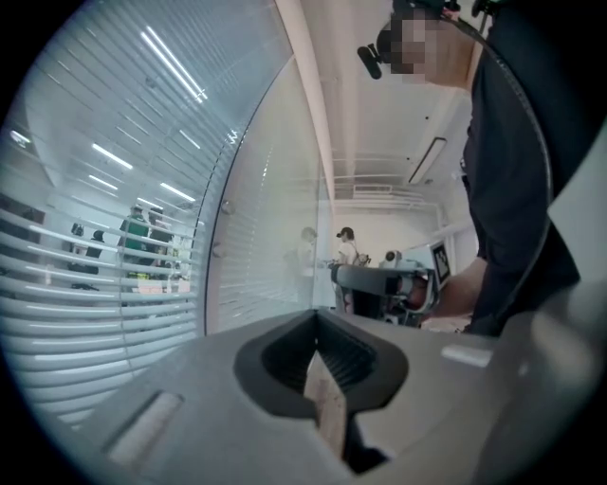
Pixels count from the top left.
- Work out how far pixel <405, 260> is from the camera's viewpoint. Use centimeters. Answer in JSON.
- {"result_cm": 19.1}
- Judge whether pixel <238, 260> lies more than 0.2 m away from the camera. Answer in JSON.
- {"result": true}
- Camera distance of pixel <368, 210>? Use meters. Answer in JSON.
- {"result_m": 3.432}
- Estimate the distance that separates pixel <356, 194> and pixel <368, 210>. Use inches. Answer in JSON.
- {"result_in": 20.9}
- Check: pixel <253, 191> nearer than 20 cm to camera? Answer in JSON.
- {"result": false}
